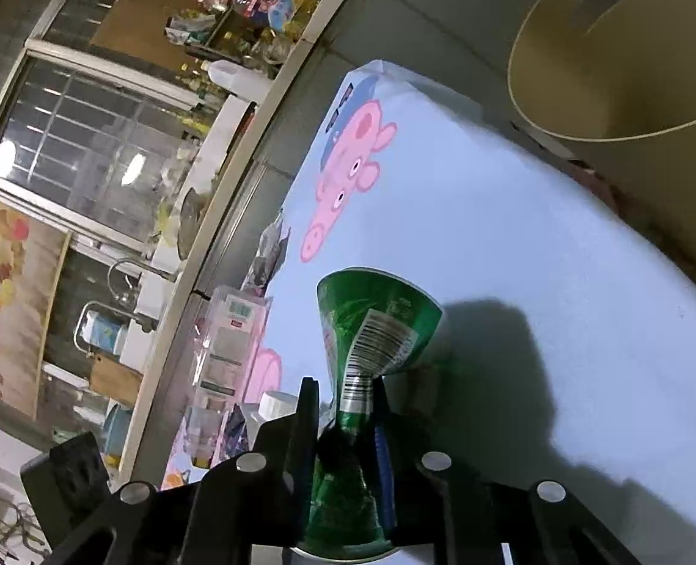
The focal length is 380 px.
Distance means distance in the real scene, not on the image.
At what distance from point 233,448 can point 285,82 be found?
2.923 ft

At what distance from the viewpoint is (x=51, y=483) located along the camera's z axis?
0.135m

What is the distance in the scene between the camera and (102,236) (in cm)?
140.6

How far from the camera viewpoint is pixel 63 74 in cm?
124.9

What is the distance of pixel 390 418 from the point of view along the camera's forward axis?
96 mm

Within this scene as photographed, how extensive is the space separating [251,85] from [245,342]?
3.114ft

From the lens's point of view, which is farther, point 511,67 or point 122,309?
point 122,309

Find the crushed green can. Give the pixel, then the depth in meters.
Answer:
[371, 327], 0.116 meters

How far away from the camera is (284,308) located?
347mm

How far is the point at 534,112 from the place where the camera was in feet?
0.651

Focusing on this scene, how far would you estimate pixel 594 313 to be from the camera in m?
0.088

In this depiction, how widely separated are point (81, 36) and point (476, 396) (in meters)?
2.151

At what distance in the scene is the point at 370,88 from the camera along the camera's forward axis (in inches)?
13.83

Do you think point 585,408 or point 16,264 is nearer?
point 585,408

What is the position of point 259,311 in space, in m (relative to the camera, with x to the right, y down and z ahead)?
(-0.100, 0.032, 0.419)

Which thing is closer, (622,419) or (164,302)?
(622,419)

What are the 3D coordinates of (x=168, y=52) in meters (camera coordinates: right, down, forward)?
(-0.756, -1.001, 1.264)

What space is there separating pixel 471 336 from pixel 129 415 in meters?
1.785
